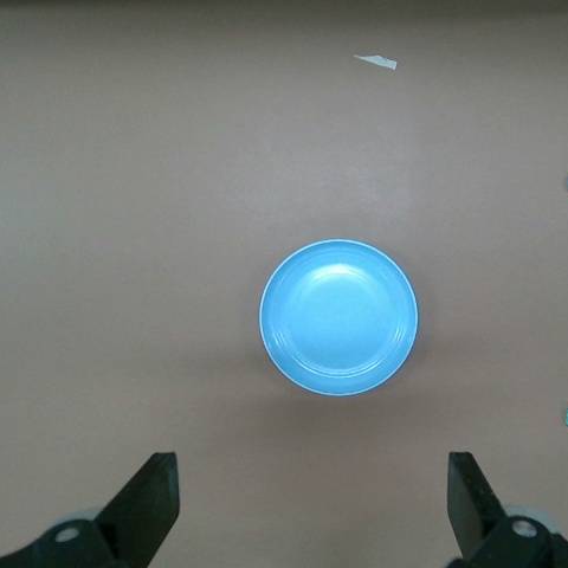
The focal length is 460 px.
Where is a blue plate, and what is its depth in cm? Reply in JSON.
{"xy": [337, 302], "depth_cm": 59.2}
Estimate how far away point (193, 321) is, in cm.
59.8
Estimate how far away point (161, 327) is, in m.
0.60
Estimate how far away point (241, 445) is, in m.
0.61
